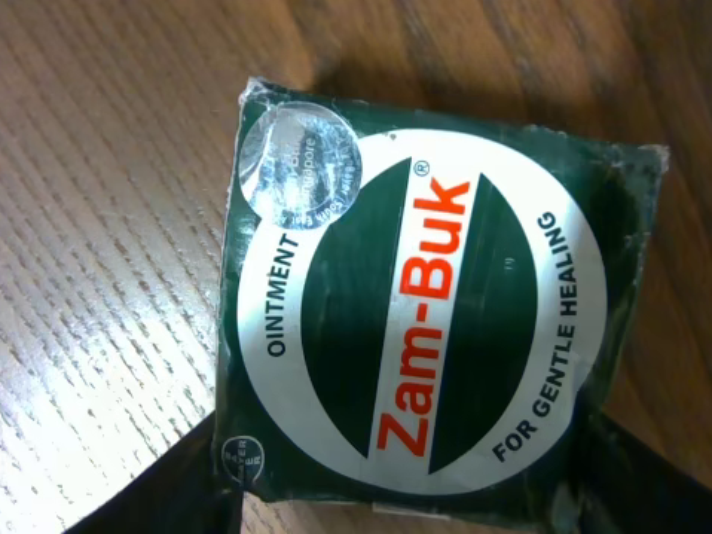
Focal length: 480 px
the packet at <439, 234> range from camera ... 70 mm
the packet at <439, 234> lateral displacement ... 8 mm to the right
